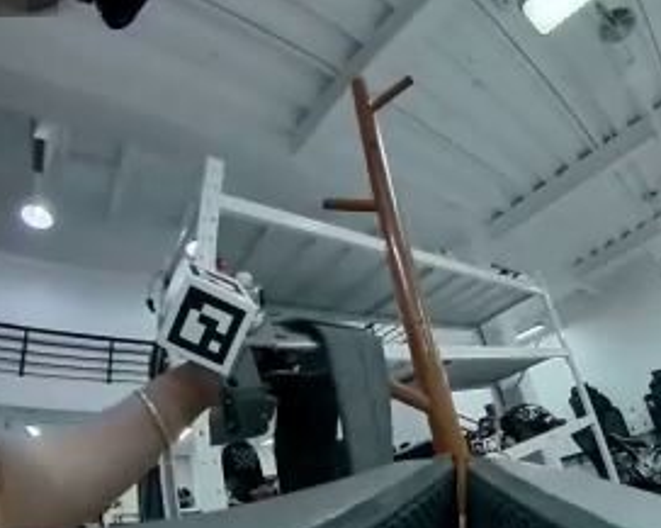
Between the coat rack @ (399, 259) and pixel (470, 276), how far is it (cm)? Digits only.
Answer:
140
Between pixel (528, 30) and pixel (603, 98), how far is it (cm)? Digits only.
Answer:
87
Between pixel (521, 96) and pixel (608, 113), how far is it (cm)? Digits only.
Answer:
78
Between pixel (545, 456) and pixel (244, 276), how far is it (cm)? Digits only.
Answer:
196
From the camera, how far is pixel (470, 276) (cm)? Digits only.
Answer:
167
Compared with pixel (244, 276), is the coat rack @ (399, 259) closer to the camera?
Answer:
Yep
